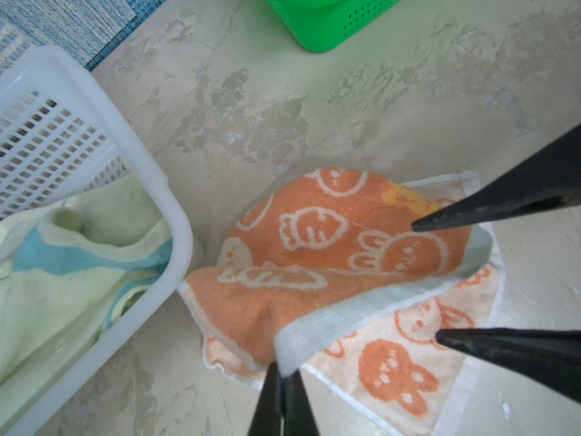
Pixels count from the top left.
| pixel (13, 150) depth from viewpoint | 250 mm |
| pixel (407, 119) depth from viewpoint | 262 mm |
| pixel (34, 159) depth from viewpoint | 265 mm |
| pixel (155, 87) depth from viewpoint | 324 mm |
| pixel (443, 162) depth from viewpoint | 249 mm |
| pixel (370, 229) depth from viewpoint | 208 mm |
